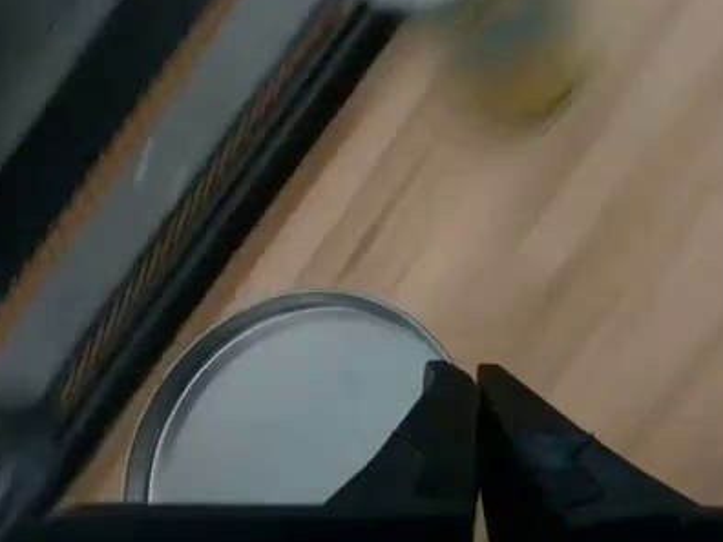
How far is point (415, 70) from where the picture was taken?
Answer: Depth: 0.312 m.
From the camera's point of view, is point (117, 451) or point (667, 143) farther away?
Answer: That would be point (117, 451).
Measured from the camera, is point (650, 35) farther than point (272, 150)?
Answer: no
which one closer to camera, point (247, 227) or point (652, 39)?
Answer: Closer: point (652, 39)
